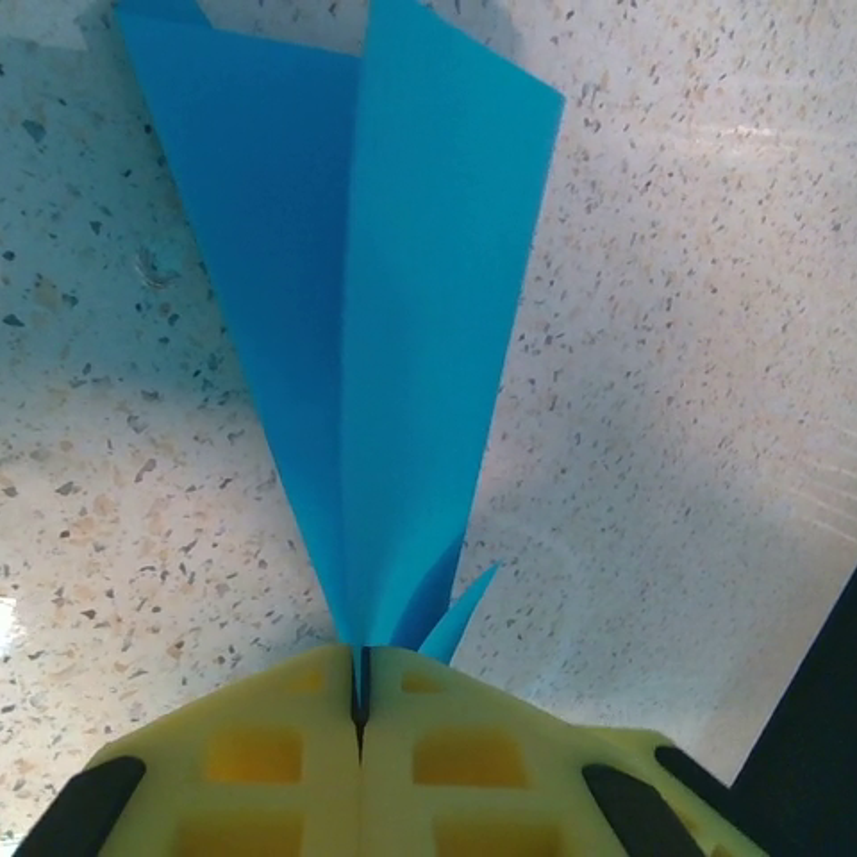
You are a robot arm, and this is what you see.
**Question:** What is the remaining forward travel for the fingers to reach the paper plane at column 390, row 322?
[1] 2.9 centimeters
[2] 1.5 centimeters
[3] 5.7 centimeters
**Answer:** 3

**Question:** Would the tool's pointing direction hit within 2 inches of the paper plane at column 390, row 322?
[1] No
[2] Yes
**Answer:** 2

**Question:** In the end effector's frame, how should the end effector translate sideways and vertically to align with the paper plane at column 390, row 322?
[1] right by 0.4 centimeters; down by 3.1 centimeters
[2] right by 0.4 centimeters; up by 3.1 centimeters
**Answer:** 2

